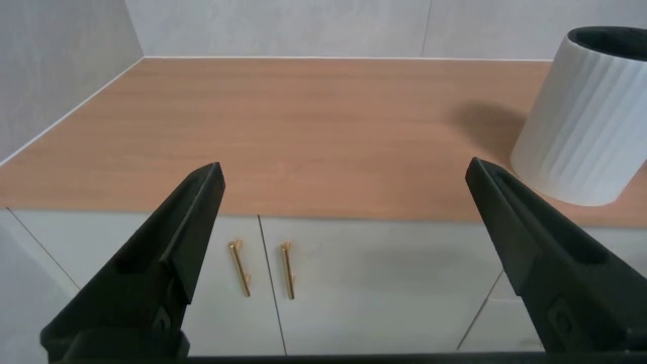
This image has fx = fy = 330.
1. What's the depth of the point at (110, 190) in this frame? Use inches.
19.2in
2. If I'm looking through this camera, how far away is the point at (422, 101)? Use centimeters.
71.6cm
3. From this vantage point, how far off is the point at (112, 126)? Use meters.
0.637m
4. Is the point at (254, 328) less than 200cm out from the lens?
Yes
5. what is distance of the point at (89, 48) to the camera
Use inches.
28.6in
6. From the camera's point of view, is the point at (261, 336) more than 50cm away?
Yes
